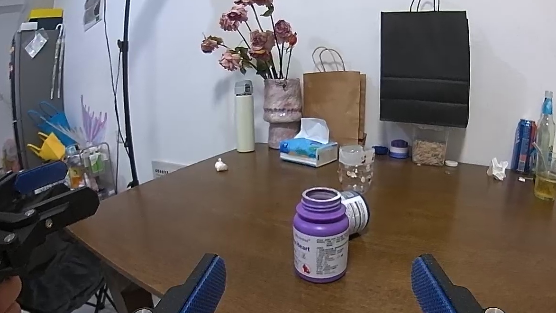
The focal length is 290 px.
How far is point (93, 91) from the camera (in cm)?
156.0
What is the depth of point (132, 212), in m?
0.474
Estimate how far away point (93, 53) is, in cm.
146.9
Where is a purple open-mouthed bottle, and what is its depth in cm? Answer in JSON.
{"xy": [321, 241], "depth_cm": 29.9}
